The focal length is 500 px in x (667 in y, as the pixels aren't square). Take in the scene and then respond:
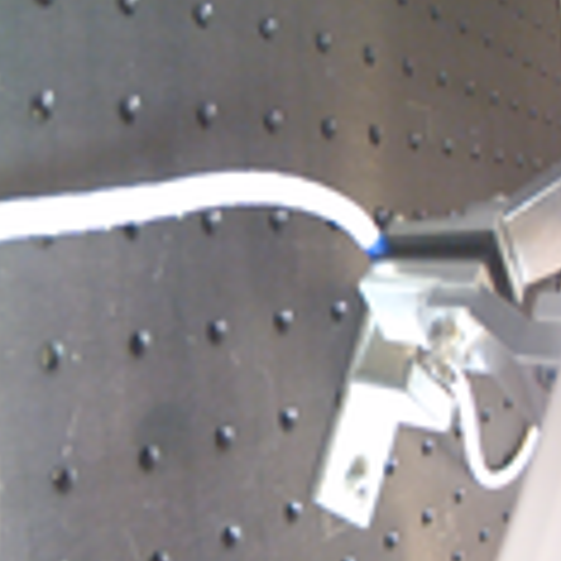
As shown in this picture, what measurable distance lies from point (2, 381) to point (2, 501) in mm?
23

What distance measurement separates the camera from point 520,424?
10.26 inches

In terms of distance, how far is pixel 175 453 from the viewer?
5.52 inches

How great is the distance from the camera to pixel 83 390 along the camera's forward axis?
125mm

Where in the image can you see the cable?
(194, 208)

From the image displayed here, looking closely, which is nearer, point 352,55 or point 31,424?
point 31,424

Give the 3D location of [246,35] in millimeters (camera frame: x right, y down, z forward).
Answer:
(-11, -60, 157)

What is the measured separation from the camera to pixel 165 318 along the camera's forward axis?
14.0cm

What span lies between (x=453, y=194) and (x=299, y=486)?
0.405 ft

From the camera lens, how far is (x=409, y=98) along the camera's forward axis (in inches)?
8.08

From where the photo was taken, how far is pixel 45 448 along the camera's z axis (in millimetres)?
118

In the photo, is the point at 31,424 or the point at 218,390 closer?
the point at 31,424

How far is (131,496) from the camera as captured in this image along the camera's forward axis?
132 millimetres

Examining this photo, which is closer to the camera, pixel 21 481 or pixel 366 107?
pixel 21 481

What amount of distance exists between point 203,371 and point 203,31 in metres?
0.08

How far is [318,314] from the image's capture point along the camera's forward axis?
17.3 cm

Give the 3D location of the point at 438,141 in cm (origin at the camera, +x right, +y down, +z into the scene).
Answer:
(7.1, -4.7, 21.7)

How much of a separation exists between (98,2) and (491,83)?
0.675 ft
